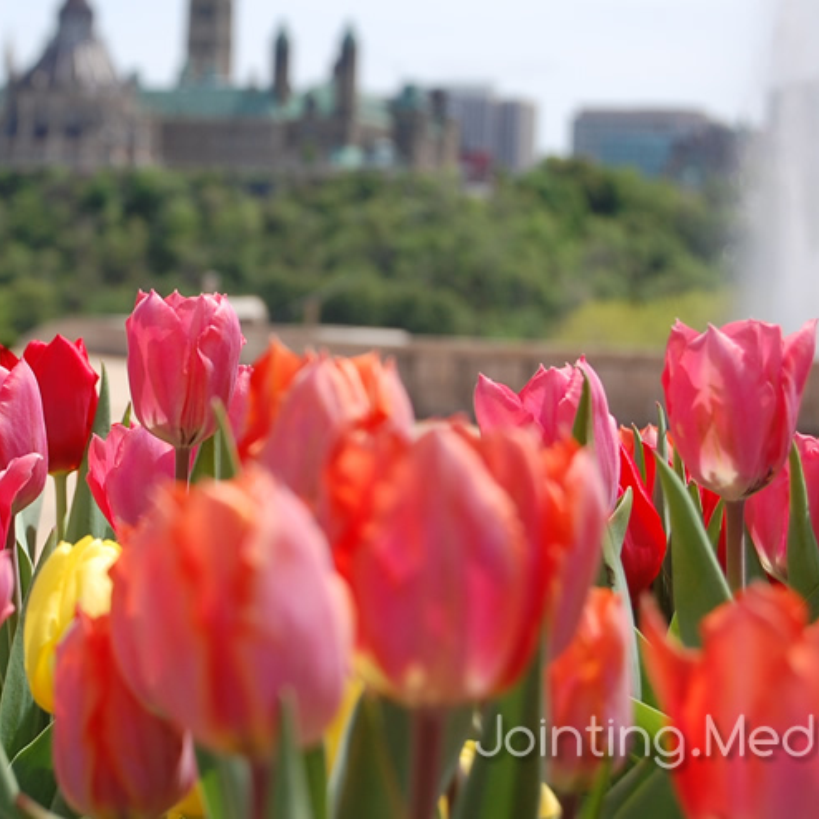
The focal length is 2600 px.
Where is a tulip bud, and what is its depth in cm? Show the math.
Position in the image: (735, 400)
Opposite edges: (720, 496), (748, 320)
Size in pixels = √((748 - 720)² + (496 - 320)²) = 178 px
True size ≈ 5.4 cm
Depth = focal length · true size / size in pixels = 2600 · 5.4 / 178 = 78.9 cm
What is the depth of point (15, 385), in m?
0.790
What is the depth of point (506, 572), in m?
0.766
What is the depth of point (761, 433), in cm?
78.6
